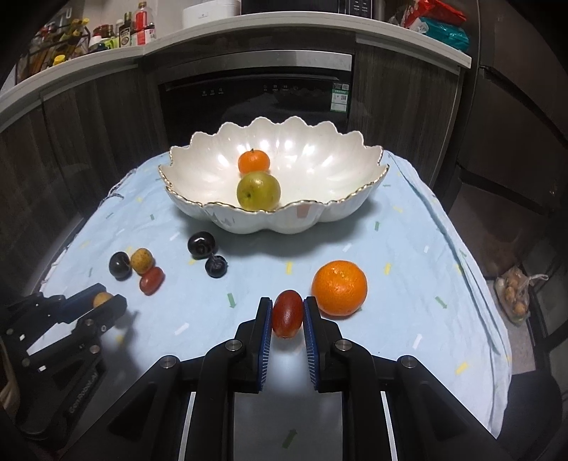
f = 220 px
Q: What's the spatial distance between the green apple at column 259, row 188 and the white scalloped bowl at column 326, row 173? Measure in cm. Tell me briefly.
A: Straight line: 13.9 cm.
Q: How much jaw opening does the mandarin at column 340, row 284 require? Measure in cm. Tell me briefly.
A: Probably around 4.2 cm.
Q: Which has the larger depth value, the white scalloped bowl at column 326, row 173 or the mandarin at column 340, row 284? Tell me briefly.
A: The white scalloped bowl is the more distant one.
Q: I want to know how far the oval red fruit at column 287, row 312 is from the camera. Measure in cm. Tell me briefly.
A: Its depth is about 11.1 cm.
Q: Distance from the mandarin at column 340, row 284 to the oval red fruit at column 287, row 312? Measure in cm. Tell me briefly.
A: My estimate is 5.5 cm.
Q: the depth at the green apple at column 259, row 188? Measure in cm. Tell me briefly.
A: Its depth is about 21.6 cm.
